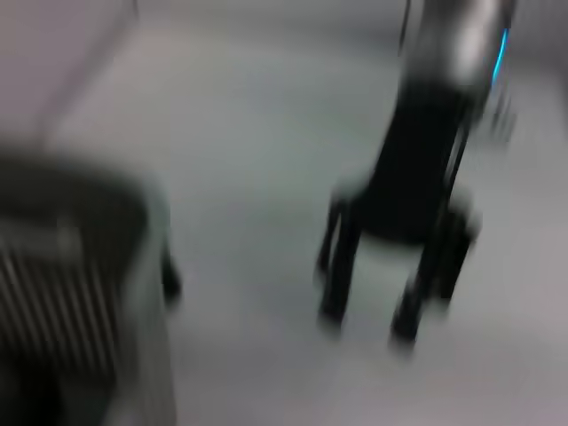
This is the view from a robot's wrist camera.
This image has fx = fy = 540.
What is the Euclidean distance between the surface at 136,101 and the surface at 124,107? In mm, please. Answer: roughly 16 mm
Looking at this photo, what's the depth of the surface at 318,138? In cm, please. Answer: 55.0 cm or so.
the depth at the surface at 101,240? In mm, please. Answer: 304 mm, roughly.
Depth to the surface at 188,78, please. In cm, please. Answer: The surface at 188,78 sits about 61.7 cm away.
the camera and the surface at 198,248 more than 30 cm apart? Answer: yes
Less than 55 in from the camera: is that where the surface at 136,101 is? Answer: yes
